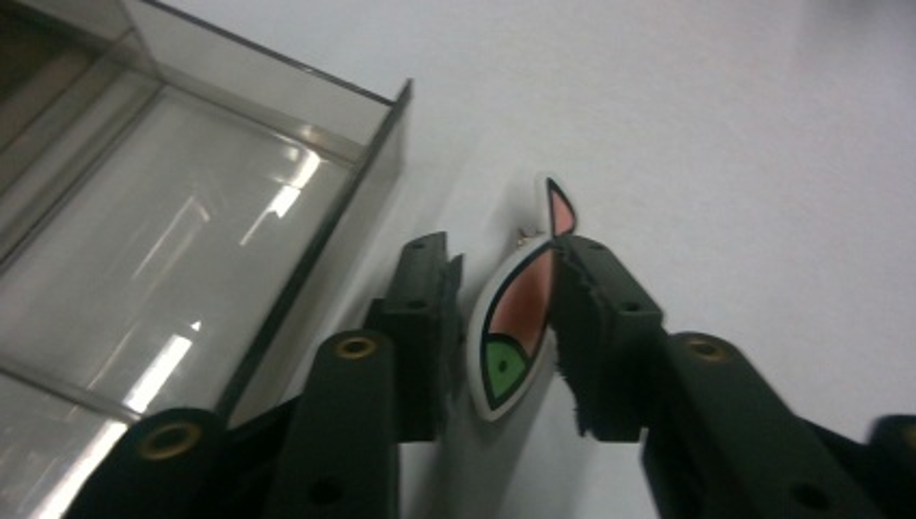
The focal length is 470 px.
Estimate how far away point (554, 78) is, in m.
0.146
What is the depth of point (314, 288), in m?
0.093
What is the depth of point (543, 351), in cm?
9.0
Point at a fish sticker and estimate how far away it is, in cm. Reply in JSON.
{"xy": [510, 314], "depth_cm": 8.8}
